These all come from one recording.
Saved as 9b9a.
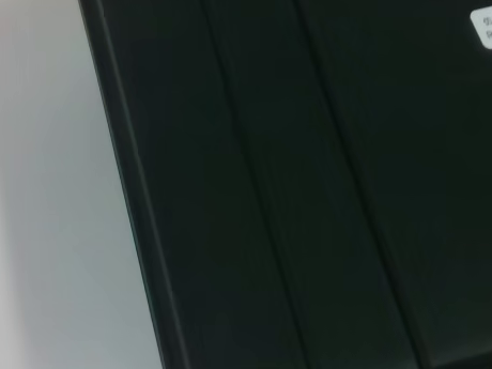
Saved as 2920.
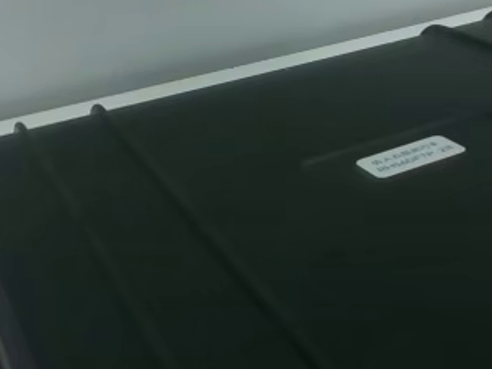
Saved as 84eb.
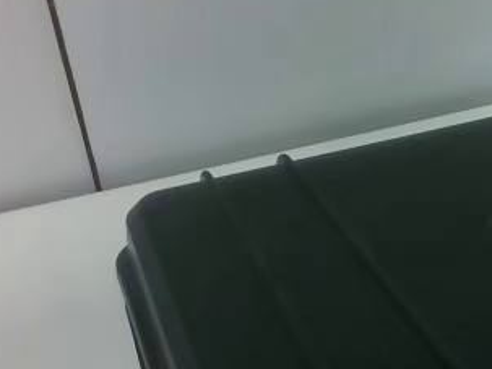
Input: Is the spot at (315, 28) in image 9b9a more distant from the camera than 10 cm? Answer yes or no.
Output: yes
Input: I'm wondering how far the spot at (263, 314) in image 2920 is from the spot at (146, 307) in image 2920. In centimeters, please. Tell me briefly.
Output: Best guess: 3.2 cm.
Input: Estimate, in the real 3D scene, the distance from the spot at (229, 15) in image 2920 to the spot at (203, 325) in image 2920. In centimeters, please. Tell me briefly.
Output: 26.5 cm
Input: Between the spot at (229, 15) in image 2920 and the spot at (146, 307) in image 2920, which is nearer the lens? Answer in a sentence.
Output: The nearer one is the spot at (146, 307) in image 2920.
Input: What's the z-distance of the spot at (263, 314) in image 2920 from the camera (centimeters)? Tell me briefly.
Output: Roughly 25.6 cm.
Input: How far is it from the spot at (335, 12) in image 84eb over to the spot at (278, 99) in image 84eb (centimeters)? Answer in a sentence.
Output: It comes to 5.2 cm.
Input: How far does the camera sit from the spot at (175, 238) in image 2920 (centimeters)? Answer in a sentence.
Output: It's roughly 28.8 cm from the lens.
